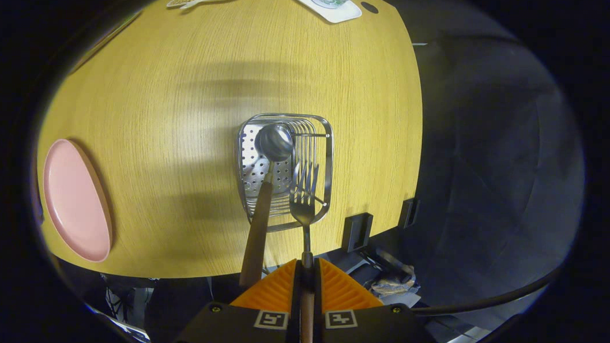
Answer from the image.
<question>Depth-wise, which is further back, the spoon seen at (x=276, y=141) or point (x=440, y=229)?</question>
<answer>point (x=440, y=229)</answer>
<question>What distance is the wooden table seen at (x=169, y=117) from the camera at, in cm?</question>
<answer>17.8</answer>
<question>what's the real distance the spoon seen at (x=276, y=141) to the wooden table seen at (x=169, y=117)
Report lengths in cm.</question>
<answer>14.3</answer>
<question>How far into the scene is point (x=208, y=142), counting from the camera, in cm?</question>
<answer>20.9</answer>
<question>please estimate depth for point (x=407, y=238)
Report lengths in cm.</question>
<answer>87.1</answer>
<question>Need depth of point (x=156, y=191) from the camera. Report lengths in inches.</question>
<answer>7.3</answer>
